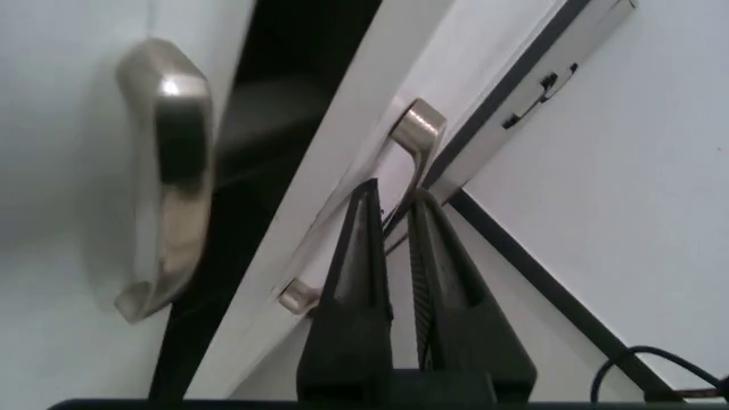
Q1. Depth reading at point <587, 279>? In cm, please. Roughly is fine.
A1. 103

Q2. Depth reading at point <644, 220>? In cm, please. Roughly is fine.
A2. 91

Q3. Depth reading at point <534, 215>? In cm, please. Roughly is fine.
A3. 105

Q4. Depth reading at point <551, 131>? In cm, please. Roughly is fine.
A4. 94

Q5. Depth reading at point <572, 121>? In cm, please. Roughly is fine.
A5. 91

